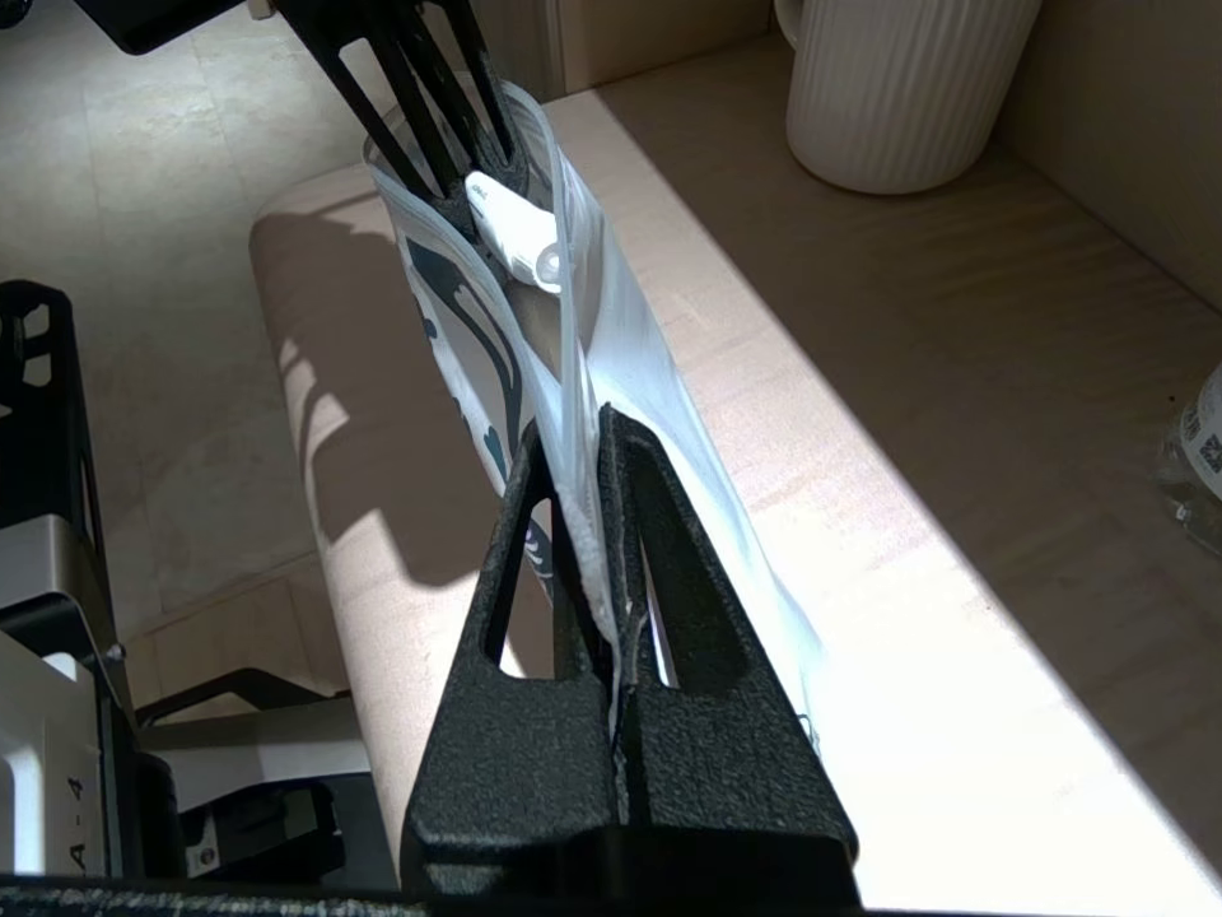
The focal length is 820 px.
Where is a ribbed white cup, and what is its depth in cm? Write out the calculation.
Pixel: (903, 89)
Edge pixels: (788, 98), (1004, 98)
Size in pixels = 1004 - 788 = 216 px
Physical size ≈ 8.9 cm
Distance = focal length × physical size / size in pixels = 820 × 8.9 / 216 = 33.8 cm
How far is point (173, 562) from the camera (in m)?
1.265
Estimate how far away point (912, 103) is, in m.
0.336
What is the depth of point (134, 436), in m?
1.444
